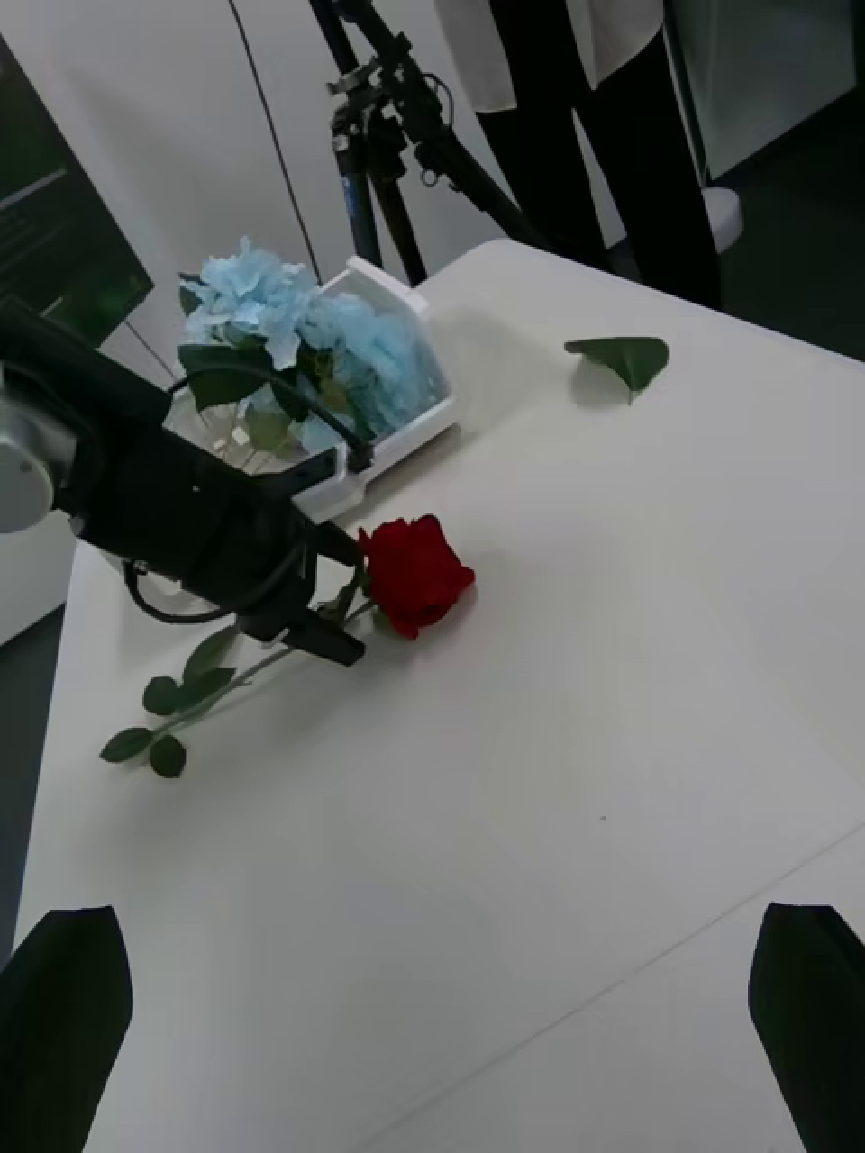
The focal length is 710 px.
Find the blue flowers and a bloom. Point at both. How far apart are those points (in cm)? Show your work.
Blue flowers: at (298, 334), depth: about 65.0 cm
Bloom: at (415, 573), depth: about 49.5 cm
Gap across the image: about 24.7 cm
Depth gap = 65.0 - 49.5 = 15.5 cm
Total distance = sqrt(gap across the image^2 + depth gap^2) = sqrt(24.7^2 + 15.5^2) = 29.2 cm
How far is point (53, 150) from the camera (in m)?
1.798
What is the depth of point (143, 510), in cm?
41.3
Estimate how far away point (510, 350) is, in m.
0.736
